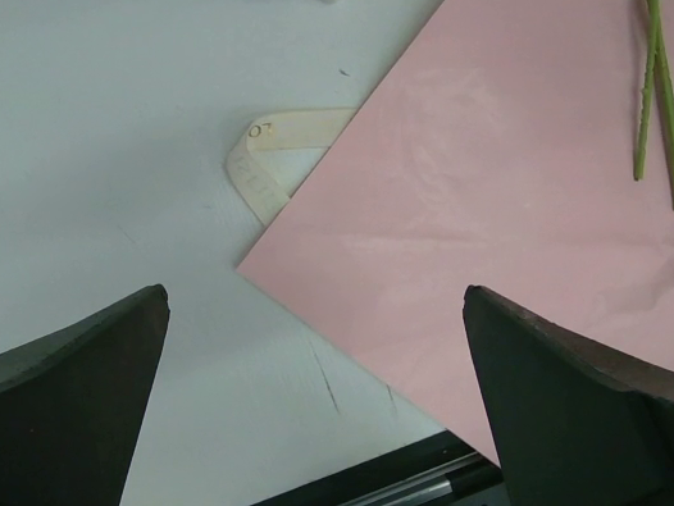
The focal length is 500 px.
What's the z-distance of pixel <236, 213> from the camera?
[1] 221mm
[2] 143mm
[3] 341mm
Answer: [3]
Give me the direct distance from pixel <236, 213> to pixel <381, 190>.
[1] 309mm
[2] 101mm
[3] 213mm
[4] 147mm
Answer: [2]
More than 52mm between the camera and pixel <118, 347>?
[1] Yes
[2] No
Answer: [1]
